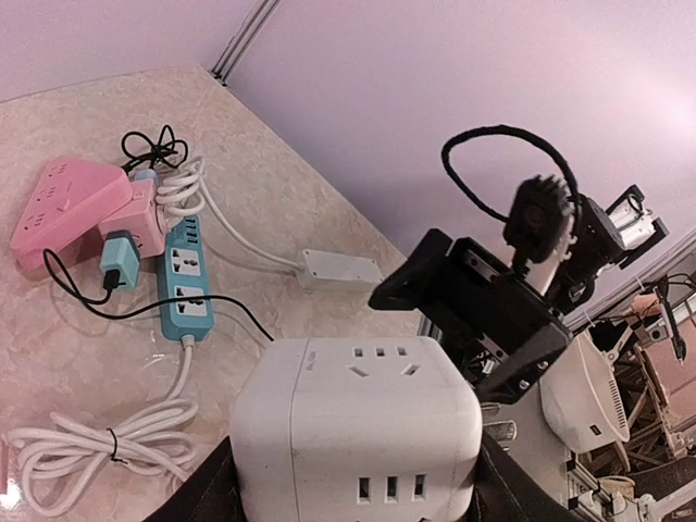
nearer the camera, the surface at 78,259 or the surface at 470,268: surface at 470,268
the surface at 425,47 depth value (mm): 666
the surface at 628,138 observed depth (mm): 603
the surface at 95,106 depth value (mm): 461
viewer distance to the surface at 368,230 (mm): 773
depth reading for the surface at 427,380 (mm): 85
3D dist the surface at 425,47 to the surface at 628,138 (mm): 449
